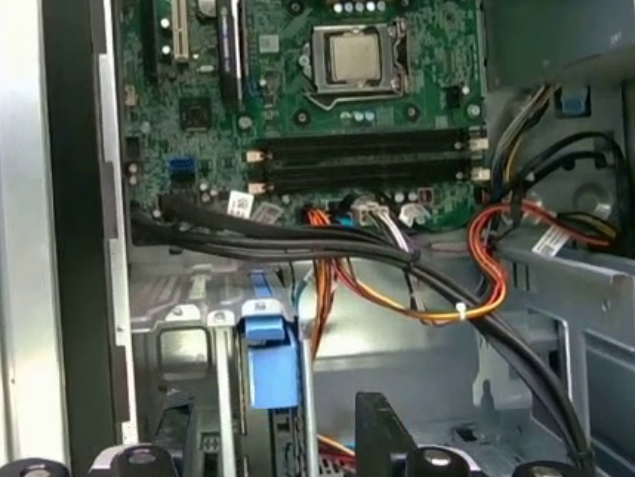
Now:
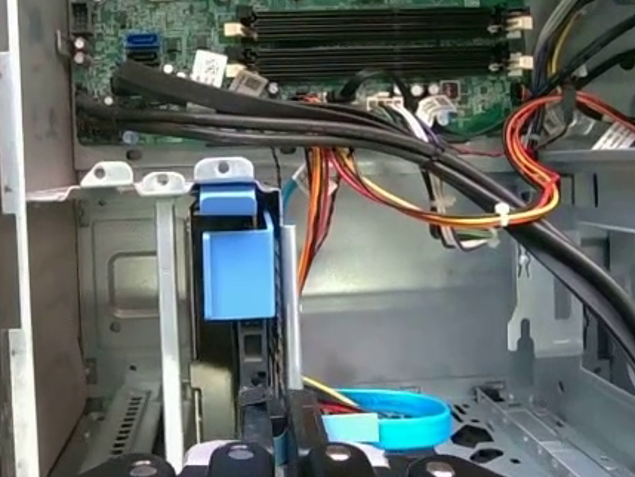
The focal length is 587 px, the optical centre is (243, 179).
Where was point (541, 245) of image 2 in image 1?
[492, 332]
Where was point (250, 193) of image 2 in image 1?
[279, 324]
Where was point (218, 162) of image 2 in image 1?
[258, 303]
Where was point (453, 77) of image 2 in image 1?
[428, 184]
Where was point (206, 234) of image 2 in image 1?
[250, 352]
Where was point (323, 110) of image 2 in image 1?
[327, 231]
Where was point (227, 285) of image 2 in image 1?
[264, 385]
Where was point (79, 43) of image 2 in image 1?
[132, 168]
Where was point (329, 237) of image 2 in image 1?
[331, 314]
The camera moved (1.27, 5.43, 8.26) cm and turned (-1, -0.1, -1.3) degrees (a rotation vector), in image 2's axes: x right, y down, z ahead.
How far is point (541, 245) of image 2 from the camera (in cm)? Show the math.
In image 1: (492, 332)
Lens distortion: small
With the camera's turn undone = (492, 332) rotated by (1, 0.1, 1.3) degrees = (489, 327)
Parallax in y = 327 - 245 = 82 px
Pixels from centre = 327 - 179 = 148 px
Depth = (focal length * move down - pixels from centre * move ahead) / parallax = (587 * 5.43 - 148 * 8.26) / 82 = (3187.41 - 1222.48) / 82 = 1964.93 / 82 = 24.0 cm
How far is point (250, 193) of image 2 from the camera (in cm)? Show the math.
In image 1: (279, 324)
Lens distortion: small
With the camera's turn undone = (279, 324) rotated by (1, 0.1, 1.3) degrees = (277, 314)
Parallax in y = 314 - 193 = 121 px
Pixels from centre = 314 - 179 = 135 px
Depth = (focal length * move down - pixels from centre * move ahead) / parallax = (587 * 5.43 - 135 * 8.26) / 121 = (3187.41 - 1115.1) / 121 = 2072.31 / 121 = 17.1 cm
